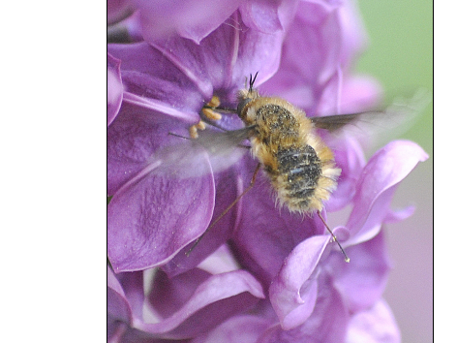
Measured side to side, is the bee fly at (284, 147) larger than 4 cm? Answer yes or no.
no
